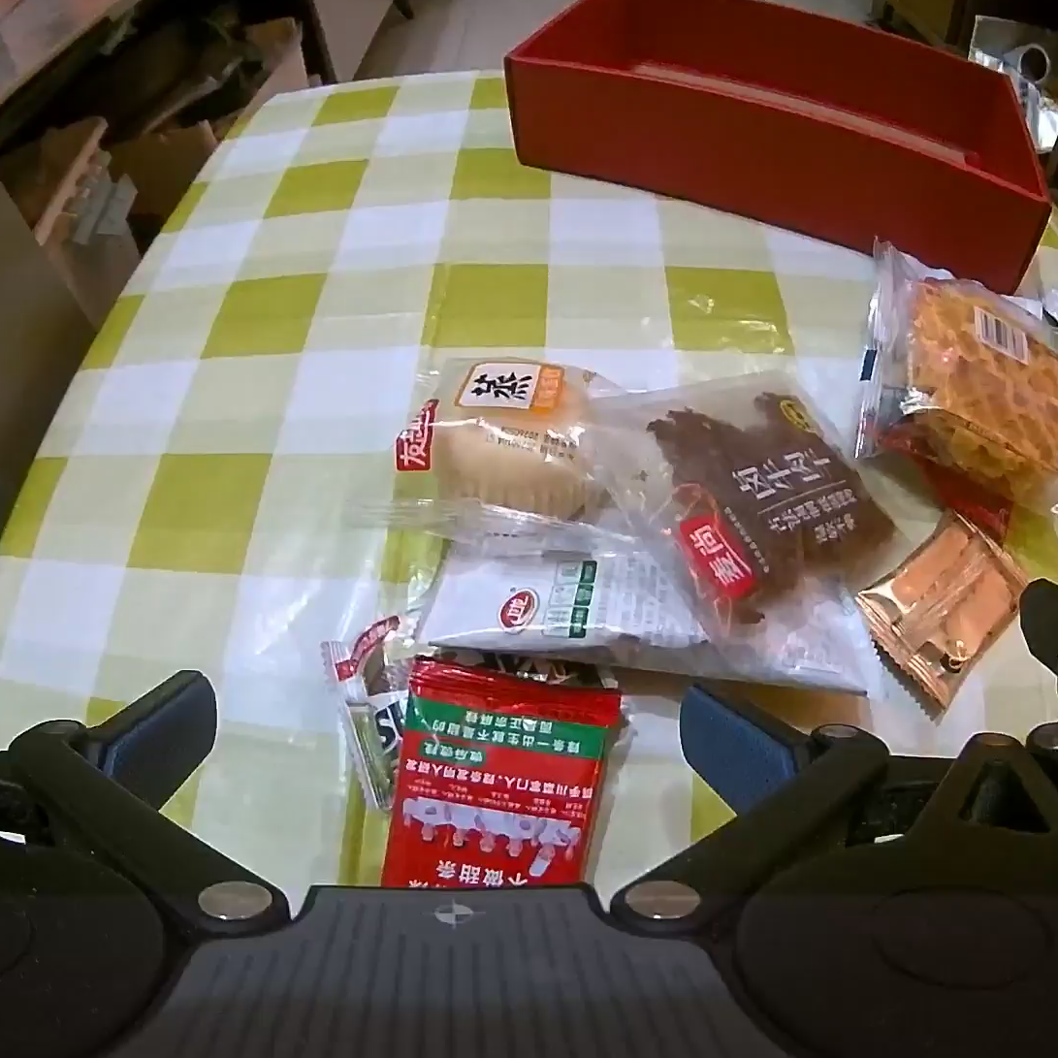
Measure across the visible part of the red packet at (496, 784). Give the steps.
Actual size ≈ 6.0 cm
Endpoints: (396, 770), (602, 799)
Apparent size = √((602 − 396)² + (799 − 770)²) = 208 px
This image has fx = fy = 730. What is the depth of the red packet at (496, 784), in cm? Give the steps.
Distance from the camera = focal length × actual size / apparent size = 730 × 6.0 / 208 = 21.1 cm
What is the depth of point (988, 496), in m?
0.23
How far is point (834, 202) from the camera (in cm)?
29.6
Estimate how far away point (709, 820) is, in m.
0.20
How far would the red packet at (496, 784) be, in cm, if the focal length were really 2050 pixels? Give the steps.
Distance from the camera = focal length × actual size / apparent size = 2050 × 6.0 / 208 = 59.1 cm
